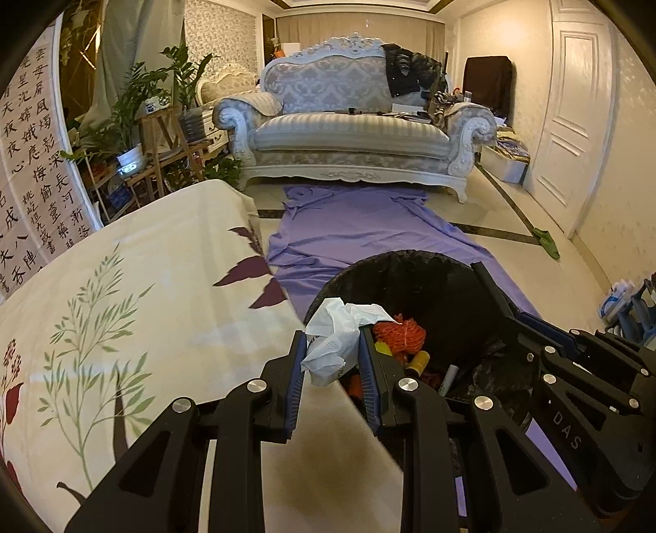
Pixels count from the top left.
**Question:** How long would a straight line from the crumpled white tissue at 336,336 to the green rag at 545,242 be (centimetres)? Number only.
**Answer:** 185.2

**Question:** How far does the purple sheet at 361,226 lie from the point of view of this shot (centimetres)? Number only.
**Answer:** 131.5

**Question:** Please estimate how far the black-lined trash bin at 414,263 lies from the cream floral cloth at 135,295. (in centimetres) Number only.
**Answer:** 32.7

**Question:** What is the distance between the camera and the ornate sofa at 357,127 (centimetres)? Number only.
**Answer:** 131.6

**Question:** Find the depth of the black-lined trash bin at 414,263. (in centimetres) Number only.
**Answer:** 31.9

